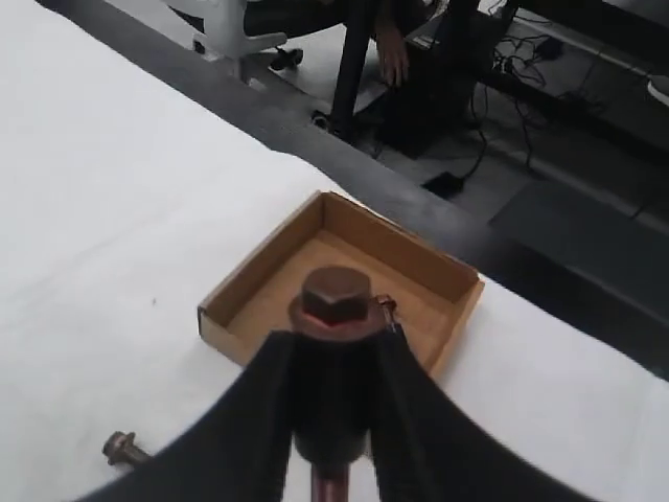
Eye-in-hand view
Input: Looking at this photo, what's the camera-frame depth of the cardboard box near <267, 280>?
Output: It's 40.4 cm away.
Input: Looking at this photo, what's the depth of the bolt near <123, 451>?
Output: It's 29.6 cm away.
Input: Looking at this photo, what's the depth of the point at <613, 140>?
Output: It's 184.2 cm away.
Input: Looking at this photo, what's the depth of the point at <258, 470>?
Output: It's 6.7 cm away.
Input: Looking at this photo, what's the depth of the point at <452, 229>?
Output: It's 48.8 cm away.
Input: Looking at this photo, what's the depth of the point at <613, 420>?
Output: It's 37.8 cm away.
